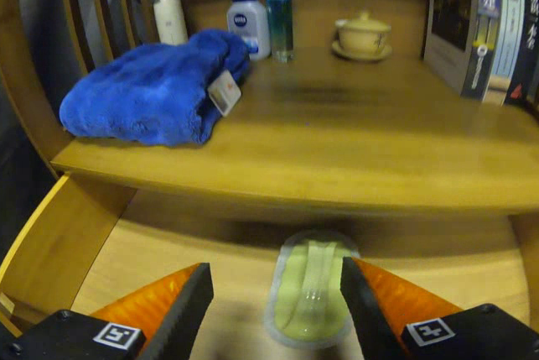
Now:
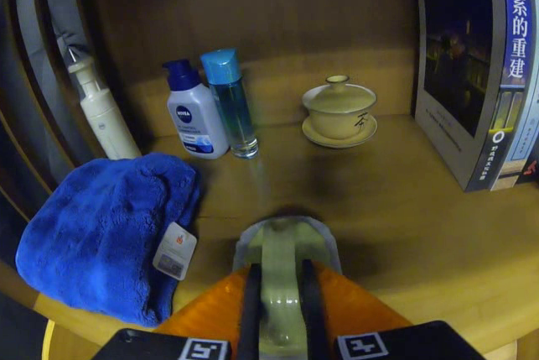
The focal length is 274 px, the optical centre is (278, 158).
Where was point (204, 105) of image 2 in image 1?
[259, 14]
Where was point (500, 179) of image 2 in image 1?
[489, 90]
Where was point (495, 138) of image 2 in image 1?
[480, 50]
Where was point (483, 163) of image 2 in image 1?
[472, 71]
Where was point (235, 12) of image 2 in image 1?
out of view
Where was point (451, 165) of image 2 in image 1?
[449, 81]
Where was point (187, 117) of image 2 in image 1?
[242, 23]
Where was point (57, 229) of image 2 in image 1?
[121, 71]
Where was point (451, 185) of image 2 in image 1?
[449, 94]
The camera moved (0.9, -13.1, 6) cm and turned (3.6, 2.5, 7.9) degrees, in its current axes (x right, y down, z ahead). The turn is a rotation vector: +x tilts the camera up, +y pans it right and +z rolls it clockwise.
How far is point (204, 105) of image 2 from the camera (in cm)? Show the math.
Match in image 1: (259, 14)
Lens distortion: too large to triangulate
Estimated depth ≈ 28.3 cm
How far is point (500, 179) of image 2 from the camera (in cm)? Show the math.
Match in image 1: (489, 90)
Lens distortion: too large to triangulate
Estimated depth ≈ 20.4 cm
